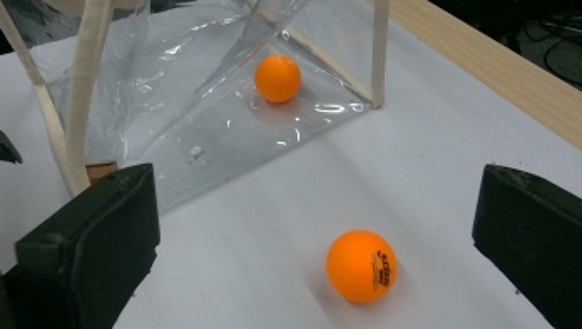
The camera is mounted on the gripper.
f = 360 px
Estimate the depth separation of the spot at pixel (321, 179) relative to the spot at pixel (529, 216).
19.7 cm
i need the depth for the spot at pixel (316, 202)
26.0 cm
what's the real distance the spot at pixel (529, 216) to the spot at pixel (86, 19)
18.4 cm
